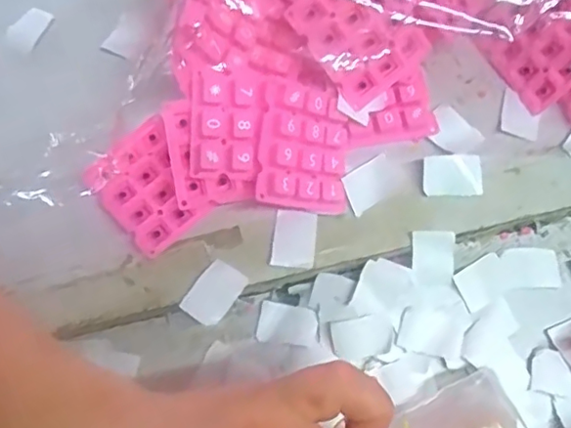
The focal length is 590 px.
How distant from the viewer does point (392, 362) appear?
28.2 centimetres

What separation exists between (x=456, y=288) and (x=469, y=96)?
10.4cm

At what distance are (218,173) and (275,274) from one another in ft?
0.182

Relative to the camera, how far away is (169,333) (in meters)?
0.292

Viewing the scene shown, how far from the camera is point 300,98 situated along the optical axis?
0.277m

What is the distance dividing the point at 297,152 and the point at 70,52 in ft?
0.484

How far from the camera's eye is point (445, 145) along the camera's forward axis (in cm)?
30.2

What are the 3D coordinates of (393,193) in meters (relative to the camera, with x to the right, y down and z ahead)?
(0.054, -0.010, 0.295)

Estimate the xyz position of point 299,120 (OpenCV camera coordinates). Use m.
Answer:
(0.007, -0.044, 0.278)

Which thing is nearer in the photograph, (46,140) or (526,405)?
(526,405)

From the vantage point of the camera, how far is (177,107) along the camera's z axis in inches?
10.69

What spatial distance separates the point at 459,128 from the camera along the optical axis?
305 millimetres

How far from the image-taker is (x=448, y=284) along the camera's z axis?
290 mm

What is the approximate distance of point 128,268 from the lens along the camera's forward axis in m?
0.288

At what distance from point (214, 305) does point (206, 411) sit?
0.086 meters

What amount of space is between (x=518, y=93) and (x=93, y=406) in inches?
10.02

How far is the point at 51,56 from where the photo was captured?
1.069 feet

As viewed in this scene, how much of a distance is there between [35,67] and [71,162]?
2.71 inches

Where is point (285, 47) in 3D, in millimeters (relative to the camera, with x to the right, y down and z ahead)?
(0, -86, 303)
